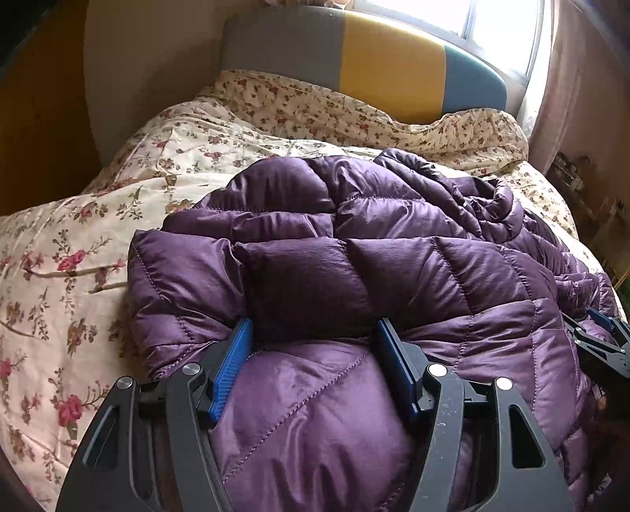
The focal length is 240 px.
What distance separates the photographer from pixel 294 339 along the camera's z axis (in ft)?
0.357

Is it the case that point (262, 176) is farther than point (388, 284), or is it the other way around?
point (262, 176)

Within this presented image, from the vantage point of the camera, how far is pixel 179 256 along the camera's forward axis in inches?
3.84

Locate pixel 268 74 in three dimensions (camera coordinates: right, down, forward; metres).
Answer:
(-0.134, -0.551, 0.541)

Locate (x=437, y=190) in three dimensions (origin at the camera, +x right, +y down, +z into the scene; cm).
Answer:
(10.3, -6.2, 17.9)

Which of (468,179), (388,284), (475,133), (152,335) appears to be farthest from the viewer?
(475,133)

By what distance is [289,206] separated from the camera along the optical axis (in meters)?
0.133

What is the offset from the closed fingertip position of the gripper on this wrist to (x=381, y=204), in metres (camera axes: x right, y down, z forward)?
(0.040, -0.070, 0.009)

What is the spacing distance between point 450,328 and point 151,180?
0.256 m

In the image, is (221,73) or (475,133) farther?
(475,133)

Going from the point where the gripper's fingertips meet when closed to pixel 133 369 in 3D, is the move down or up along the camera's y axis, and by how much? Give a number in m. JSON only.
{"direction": "down", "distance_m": 0.019}

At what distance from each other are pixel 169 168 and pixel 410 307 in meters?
0.347

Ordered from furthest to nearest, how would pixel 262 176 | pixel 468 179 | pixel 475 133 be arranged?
pixel 475 133 > pixel 468 179 > pixel 262 176

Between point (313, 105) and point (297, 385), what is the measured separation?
28.15 inches

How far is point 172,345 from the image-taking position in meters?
0.081

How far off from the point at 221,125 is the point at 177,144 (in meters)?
0.144

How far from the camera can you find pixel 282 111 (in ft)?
2.000

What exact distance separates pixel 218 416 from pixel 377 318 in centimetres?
7.8

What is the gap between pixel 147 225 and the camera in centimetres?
15.0

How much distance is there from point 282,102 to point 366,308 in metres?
0.697

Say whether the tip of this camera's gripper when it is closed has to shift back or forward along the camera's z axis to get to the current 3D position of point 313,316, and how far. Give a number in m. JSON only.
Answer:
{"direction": "back", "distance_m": 0.025}

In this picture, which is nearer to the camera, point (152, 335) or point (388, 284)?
point (152, 335)

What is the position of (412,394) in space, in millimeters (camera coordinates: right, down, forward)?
(32, 42, 66)

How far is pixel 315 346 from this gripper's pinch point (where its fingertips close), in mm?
25

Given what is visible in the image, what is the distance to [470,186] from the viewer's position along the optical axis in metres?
0.235

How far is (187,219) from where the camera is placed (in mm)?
114

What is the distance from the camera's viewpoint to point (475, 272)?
0.120 m
